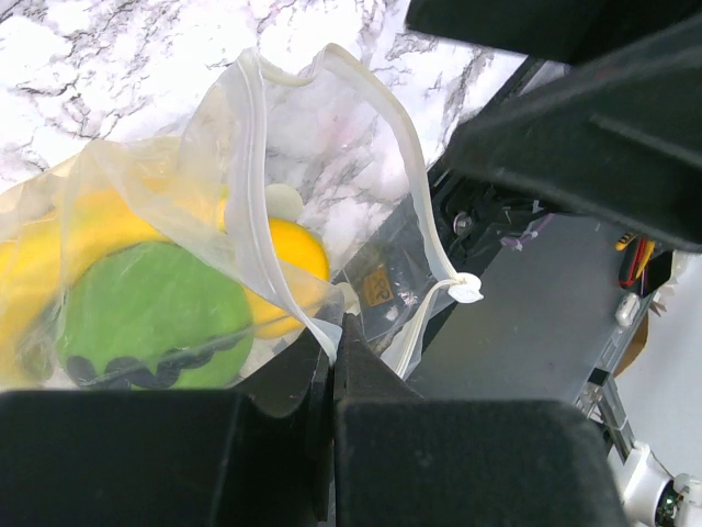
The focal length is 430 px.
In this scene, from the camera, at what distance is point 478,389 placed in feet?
1.84

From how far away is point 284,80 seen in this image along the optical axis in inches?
12.52

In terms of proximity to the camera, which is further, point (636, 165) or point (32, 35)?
point (32, 35)

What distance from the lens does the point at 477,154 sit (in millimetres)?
112

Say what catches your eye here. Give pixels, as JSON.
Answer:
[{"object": "zipper strip", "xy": [431, 235]}]

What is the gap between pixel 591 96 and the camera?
0.10m

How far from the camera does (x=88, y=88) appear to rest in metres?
0.26

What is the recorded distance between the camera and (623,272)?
0.76 m

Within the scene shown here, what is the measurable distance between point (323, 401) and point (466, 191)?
1.403 ft

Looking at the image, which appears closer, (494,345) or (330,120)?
(330,120)

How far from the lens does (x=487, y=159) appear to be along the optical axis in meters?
0.11

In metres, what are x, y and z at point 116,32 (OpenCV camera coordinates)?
(-0.149, -0.148, 0.266)

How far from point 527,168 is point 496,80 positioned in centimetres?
43.2

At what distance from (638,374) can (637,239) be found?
206.8cm

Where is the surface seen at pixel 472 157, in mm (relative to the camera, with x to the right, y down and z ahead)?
(31, -29, 113)

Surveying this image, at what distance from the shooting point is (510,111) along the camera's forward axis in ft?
0.34

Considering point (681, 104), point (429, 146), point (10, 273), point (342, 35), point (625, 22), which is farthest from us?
point (429, 146)

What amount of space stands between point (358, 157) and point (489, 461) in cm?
37.9
